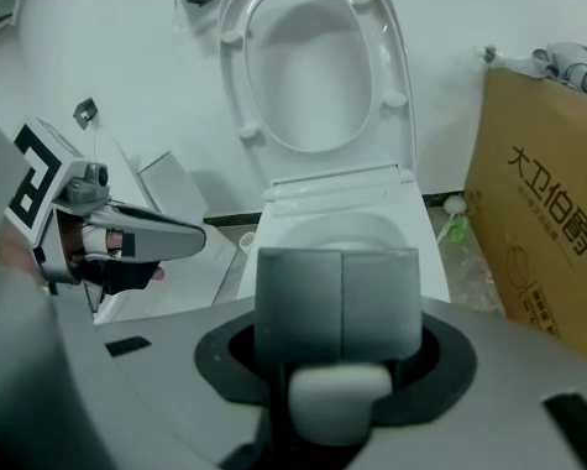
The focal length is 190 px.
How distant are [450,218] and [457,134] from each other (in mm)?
381

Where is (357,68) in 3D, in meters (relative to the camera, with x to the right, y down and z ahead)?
(0.114, -0.328, 0.263)

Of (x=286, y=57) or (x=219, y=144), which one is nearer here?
(x=286, y=57)

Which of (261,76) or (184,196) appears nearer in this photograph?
(261,76)

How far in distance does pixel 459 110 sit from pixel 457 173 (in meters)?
0.292

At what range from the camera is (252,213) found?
108.4 cm

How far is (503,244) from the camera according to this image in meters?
0.381

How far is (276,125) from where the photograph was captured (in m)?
0.363

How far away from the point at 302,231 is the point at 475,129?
0.740 m

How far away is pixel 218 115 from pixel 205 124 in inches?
3.29

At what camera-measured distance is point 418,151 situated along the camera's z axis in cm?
55.5

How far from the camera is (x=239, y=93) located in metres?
0.316

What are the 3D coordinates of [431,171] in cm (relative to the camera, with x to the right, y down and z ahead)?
(56.9, -24.9, 60.2)

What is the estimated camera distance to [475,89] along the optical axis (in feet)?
0.999

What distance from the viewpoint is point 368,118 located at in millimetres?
277

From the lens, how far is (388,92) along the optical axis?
24.3 centimetres

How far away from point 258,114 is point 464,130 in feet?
2.352

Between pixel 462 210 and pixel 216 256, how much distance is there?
120.8 centimetres

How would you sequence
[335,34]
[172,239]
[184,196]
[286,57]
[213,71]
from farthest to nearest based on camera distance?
[184,196]
[213,71]
[286,57]
[335,34]
[172,239]

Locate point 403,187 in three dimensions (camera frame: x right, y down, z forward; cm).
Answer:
(23.5, -9.8, 34.5)

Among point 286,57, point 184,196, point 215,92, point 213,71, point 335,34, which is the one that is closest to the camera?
point 335,34

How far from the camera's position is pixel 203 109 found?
642mm
